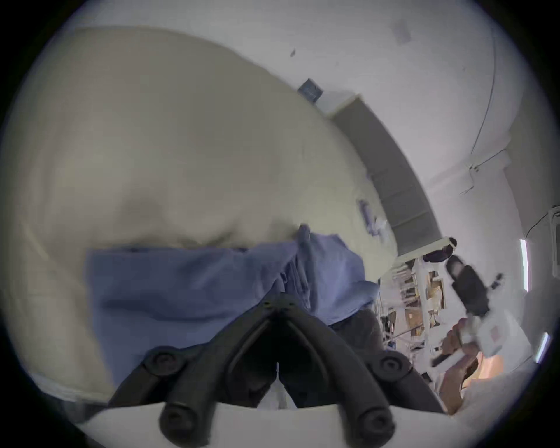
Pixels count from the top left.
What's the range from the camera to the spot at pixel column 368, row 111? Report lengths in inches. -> 34.9 inches.
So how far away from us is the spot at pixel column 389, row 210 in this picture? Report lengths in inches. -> 31.5 inches.
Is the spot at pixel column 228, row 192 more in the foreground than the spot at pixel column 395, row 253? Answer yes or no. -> Yes.
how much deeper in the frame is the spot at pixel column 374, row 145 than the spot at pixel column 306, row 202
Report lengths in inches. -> 21.1 inches.
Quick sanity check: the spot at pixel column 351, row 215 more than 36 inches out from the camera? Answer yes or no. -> No.
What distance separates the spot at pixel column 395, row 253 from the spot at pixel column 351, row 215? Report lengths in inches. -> 19.0 inches.
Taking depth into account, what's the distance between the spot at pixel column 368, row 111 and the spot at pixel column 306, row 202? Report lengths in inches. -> 43.5 inches.
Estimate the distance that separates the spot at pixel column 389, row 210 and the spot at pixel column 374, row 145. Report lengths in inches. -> 16.9 inches.
